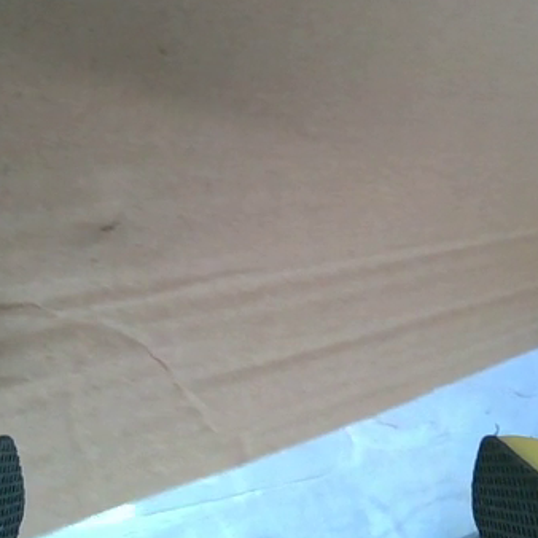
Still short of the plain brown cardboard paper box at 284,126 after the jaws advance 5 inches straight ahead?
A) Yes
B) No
B
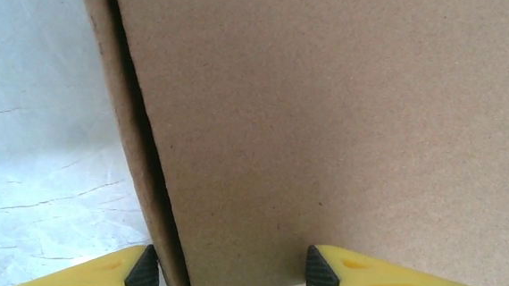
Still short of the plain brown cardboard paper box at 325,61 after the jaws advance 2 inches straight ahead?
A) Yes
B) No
B
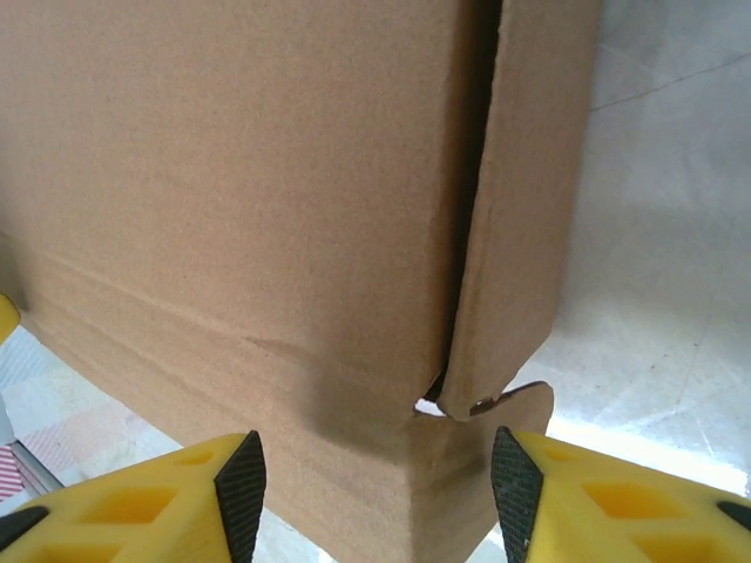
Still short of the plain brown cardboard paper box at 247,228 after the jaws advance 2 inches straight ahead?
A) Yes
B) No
B
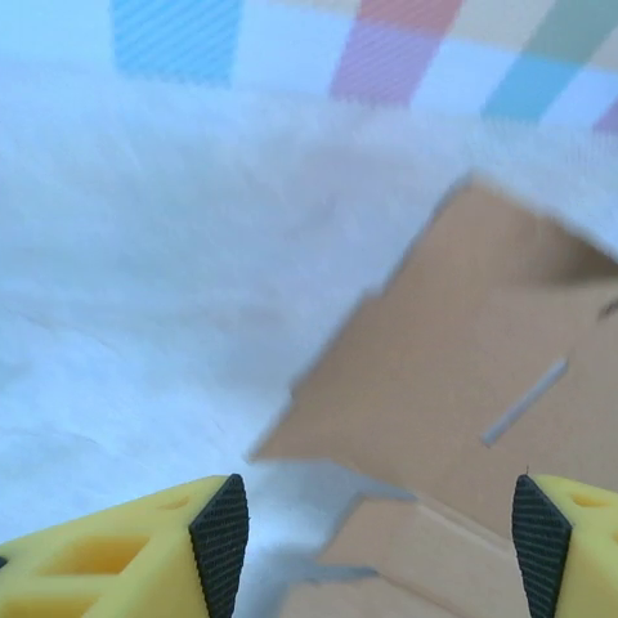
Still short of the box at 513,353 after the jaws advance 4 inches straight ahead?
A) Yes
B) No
A
